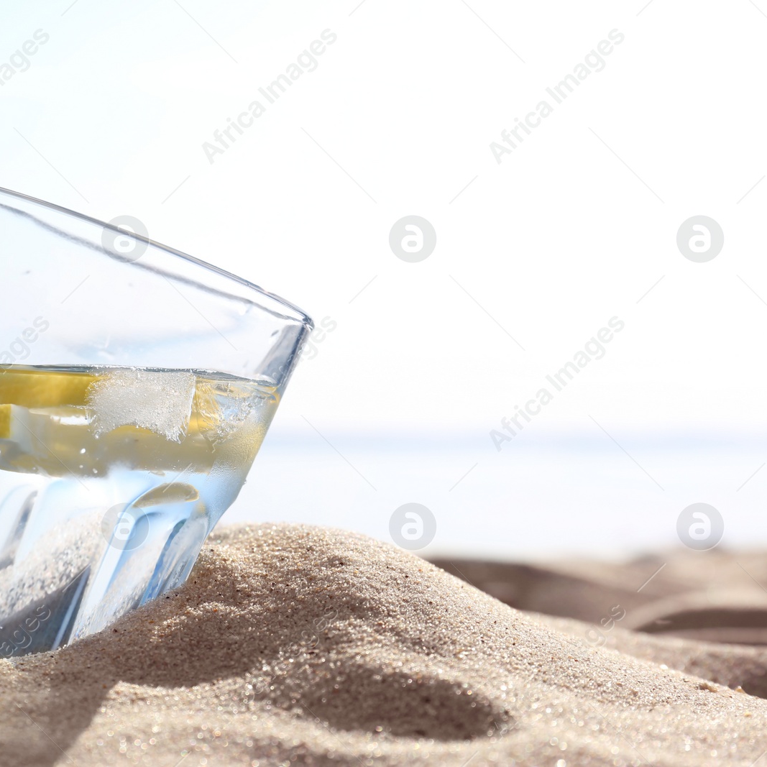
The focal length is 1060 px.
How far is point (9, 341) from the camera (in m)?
0.23
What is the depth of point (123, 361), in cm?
23.0
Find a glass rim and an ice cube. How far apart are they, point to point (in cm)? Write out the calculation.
Glass rim: at (142, 238), depth ≈ 22.4 cm
Ice cube: at (143, 402), depth ≈ 23.2 cm
Offset across the image ≈ 3.5 cm
Depth offset = 23.2 - 22.4 = 0.8 cm
Total distance = sqrt(offset across the image^2 + depth offset^2) = sqrt(3.5^2 + 0.8^2) = 3.6 cm
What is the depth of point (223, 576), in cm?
25.4
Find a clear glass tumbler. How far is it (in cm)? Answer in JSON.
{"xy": [45, 433], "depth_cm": 23.2}
